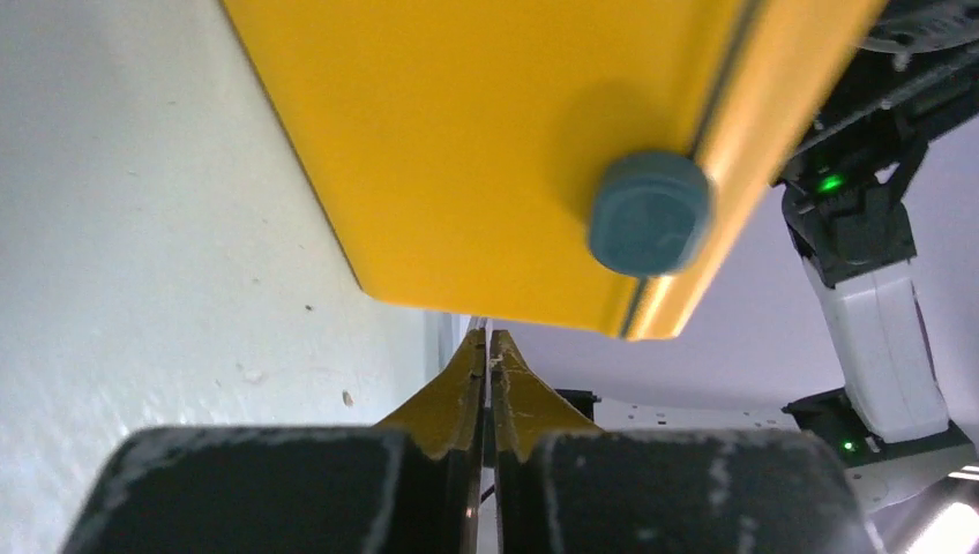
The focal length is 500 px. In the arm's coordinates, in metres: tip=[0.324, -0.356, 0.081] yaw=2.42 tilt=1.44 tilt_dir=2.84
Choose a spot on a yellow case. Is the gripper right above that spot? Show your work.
Yellow case: pixel (463, 109)
Going straight down, the gripper lands at: (253, 323)
Error right in the image ≈ 0.020 m
Error up in the image ≈ 0.065 m
Image right, in the arm's axes = (cos(yaw), sin(yaw)) = (cos(2.42), sin(2.42)) = (-0.751, 0.661)
Image up, in the arm's axes = (-sin(yaw), cos(yaw)) = (-0.661, -0.751)
Move = error right * image right + error up * image up = 0.020 * (-0.751, 0.661) + 0.065 * (-0.661, -0.751) = (-0.058, -0.036) m
Goal = tip + move = (0.324, -0.356) + (-0.058, -0.036) = (0.266, -0.392) m
Distance to move = sqrt((-0.058)^2 + (-0.036)^2) = 0.068 m
Lined up (within 0.02 m)? 0.068 >= 0.02, so no
